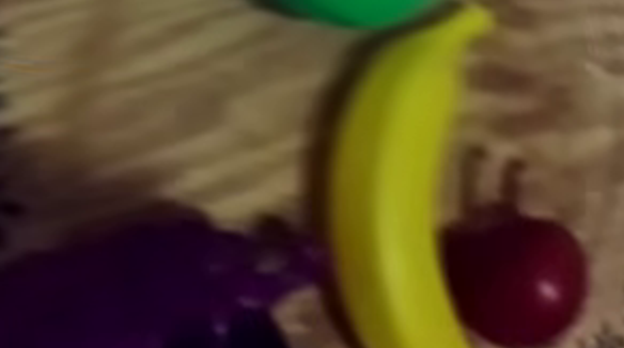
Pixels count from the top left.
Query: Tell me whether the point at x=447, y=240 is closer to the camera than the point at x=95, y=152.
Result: no
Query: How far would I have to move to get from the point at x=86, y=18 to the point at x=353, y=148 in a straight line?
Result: Between the point at x=86, y=18 and the point at x=353, y=148, the distance is 10 cm.
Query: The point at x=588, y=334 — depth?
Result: The estimated depth of the point at x=588, y=334 from the camera is 34 cm.
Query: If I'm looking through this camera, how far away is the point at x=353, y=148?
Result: The point at x=353, y=148 has a depth from the camera of 27 cm.
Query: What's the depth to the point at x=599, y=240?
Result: By my estimate, the point at x=599, y=240 is 34 cm from the camera.
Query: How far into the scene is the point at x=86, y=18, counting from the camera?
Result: Along the camera's viewing axis, the point at x=86, y=18 is 26 cm out.
